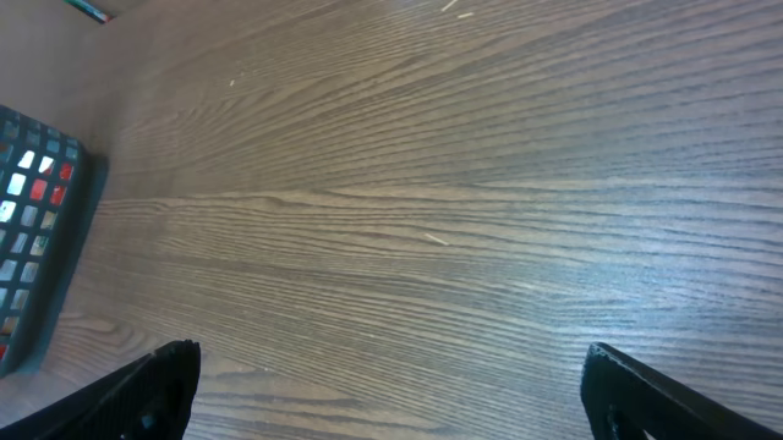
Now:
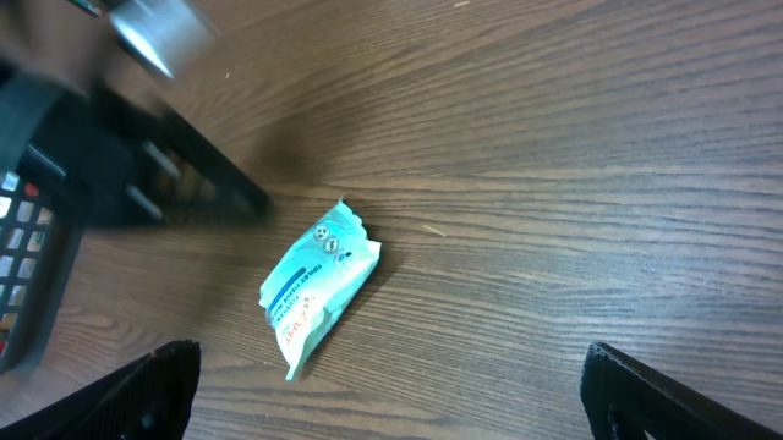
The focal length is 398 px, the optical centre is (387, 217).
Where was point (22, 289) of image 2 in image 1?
[25, 292]
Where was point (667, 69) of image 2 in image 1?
[668, 82]
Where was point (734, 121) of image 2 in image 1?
[734, 134]
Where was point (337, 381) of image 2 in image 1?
[337, 389]
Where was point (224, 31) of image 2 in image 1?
[229, 38]
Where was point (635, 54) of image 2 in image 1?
[636, 67]
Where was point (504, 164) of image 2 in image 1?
[506, 174]
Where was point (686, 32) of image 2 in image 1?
[687, 46]
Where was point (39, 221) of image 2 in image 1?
[43, 226]
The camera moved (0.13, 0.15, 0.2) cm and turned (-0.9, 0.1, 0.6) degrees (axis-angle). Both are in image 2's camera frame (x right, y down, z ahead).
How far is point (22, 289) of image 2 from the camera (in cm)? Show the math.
Same point in image 1: (25, 292)
Lens distortion: small
Without the rotation = (25, 292) rotated by (0.9, -0.1, -0.6) degrees = (26, 289)
Shift in x = 26 - 22 = 4 px, too small to triangulate
Depth by eye ~ 53.1 cm
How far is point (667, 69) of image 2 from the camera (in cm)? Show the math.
Same point in image 1: (668, 82)
Lens distortion: small
Without the rotation = (668, 82) rotated by (0.9, -0.1, -0.6) degrees = (667, 72)
Shift in y = 72 - 69 = 3 px, too small to triangulate
Depth by eye ~ 23.7 cm
